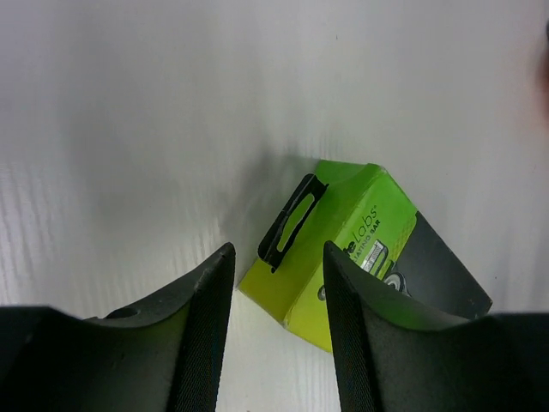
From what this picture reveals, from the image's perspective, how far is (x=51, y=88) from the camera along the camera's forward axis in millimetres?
144

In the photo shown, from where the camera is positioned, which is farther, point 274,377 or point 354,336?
point 274,377

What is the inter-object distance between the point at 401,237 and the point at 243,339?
11.9cm

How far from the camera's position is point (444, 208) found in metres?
0.31

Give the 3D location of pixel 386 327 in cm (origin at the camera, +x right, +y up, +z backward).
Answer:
(1.9, -2.2, -6.0)

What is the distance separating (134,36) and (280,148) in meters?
0.10

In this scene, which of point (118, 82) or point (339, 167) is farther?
point (339, 167)

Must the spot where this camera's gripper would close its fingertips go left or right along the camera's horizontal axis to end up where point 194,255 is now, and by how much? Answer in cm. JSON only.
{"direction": "left", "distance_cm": 4.6}

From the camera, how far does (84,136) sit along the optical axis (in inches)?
6.02

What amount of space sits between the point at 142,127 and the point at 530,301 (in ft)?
1.69

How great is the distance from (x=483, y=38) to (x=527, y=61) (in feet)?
0.27

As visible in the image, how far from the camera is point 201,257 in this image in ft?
0.63

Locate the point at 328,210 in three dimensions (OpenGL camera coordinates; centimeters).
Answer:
(2.7, -0.2, -18.5)

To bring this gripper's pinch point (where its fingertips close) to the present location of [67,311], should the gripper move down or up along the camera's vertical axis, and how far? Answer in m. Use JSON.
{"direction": "down", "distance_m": 0.032}

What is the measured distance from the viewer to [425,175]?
0.930ft

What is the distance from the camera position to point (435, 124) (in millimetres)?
279

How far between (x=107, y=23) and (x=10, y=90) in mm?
50

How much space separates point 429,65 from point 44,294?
295 mm

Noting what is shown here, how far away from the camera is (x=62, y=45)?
0.14 m

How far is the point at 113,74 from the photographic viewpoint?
15.5 cm

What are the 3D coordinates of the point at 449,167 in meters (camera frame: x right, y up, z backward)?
(0.152, 0.035, -0.299)

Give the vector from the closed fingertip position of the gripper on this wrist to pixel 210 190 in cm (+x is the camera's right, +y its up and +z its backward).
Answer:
(-3.7, 2.8, -3.9)

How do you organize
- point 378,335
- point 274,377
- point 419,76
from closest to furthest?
1. point 378,335
2. point 274,377
3. point 419,76

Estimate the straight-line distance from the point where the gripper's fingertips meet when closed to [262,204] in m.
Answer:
0.06

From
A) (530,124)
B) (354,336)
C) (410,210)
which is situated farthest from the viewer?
(530,124)

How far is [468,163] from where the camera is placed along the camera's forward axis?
0.31 meters

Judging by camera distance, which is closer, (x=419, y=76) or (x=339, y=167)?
(x=339, y=167)
